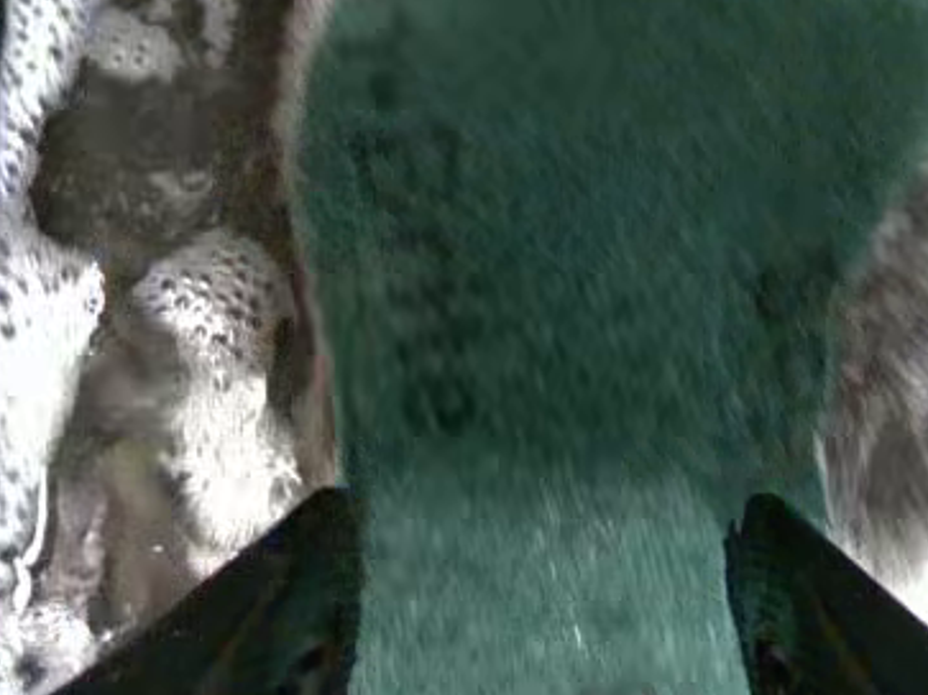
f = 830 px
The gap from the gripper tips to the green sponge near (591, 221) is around 37 millimeters.
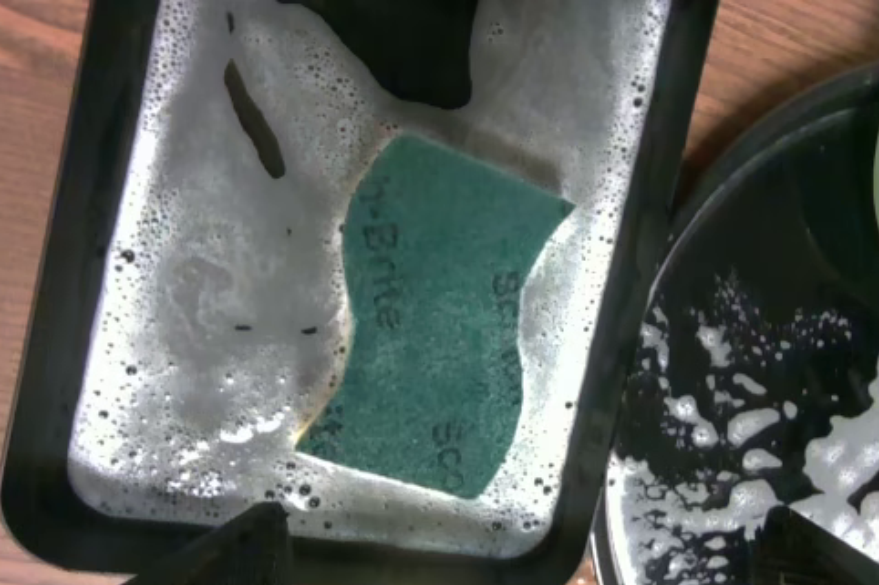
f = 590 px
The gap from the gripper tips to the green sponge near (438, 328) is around 119 millimeters.
